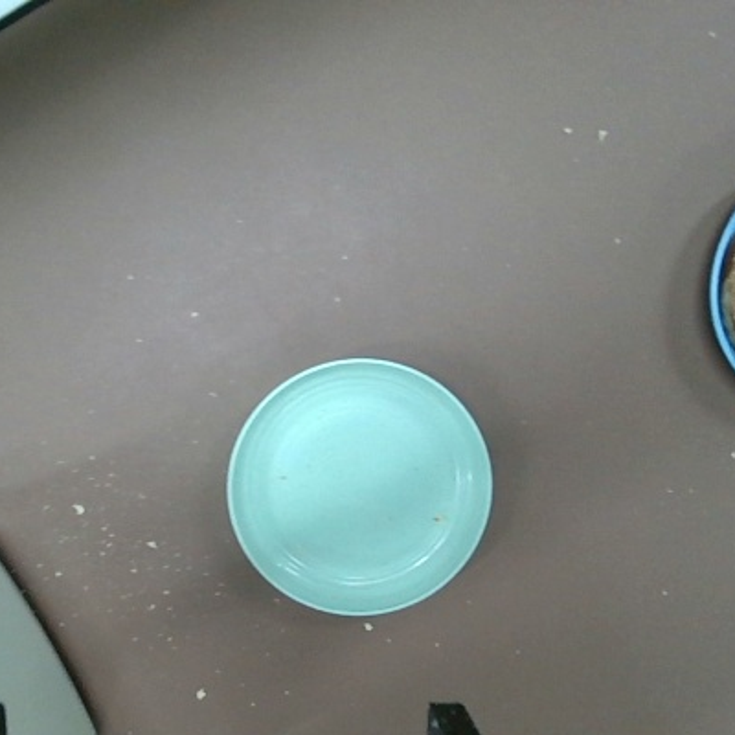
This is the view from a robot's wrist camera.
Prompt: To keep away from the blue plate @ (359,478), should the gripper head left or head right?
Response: left

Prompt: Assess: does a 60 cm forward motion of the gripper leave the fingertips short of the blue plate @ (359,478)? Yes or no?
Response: No

